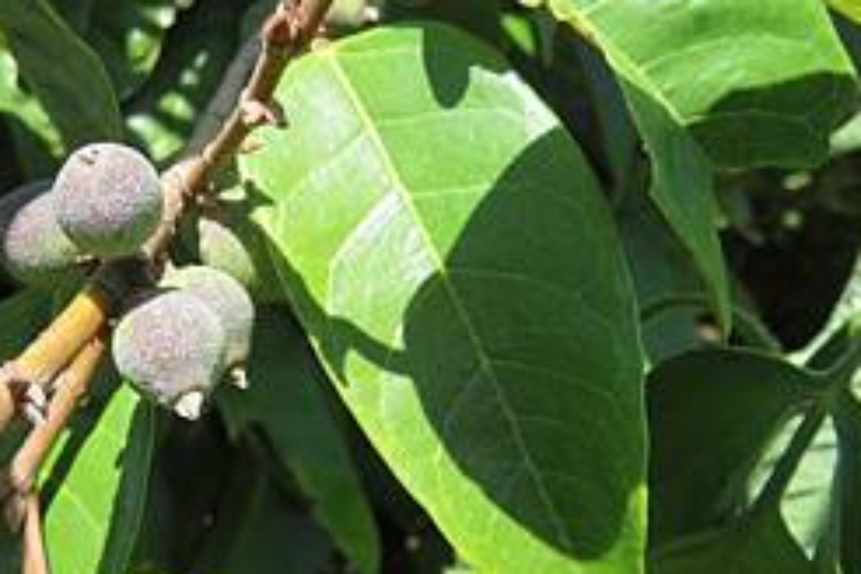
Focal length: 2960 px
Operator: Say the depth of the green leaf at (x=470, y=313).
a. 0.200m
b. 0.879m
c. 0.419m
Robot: c.
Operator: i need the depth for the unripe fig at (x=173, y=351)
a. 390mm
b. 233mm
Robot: a.
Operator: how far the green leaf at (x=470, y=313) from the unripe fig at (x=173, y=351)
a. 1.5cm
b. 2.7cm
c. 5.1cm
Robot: c.
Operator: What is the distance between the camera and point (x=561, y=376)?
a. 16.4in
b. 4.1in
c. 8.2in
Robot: a.
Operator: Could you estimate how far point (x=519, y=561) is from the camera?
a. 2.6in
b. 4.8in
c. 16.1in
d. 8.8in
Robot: c.
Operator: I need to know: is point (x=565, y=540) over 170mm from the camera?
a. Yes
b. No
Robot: a.
